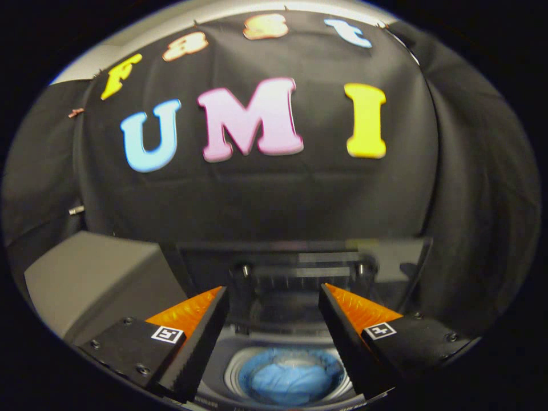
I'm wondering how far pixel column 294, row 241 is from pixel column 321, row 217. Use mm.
Approximately 154 millimetres

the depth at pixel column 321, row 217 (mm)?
Approximately 681 millimetres

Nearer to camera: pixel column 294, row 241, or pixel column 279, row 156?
Pixel column 279, row 156

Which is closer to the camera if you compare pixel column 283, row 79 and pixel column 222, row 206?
Pixel column 283, row 79

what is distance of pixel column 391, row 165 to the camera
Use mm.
Approximately 590 millimetres

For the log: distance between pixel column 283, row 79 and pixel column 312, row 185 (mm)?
Approximately 457 millimetres

